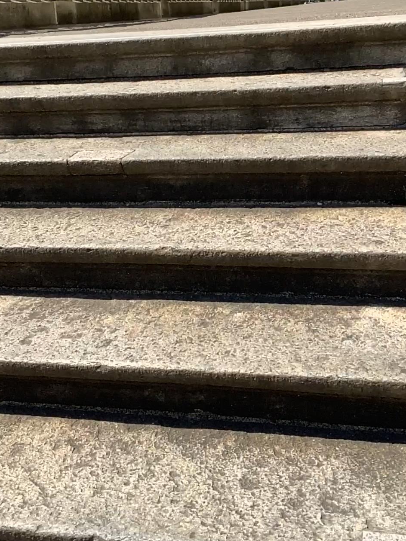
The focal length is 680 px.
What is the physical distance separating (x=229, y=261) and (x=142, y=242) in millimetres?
228

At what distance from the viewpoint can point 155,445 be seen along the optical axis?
1417 millimetres

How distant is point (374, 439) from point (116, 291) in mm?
749

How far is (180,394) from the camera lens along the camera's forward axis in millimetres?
1473

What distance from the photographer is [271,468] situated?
132 centimetres

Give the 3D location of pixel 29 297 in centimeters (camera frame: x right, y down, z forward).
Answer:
(-45, 7, 179)

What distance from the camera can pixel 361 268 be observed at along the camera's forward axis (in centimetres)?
160

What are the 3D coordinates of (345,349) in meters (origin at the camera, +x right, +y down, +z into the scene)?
(0.30, 0.16, 1.43)

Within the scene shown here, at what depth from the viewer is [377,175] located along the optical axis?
1864mm

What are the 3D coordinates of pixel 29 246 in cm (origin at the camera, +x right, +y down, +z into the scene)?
(-45, -6, 177)

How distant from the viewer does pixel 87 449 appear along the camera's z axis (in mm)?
1423

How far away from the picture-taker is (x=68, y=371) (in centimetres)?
150

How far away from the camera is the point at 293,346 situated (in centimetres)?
146

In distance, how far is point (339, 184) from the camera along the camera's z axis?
189 centimetres
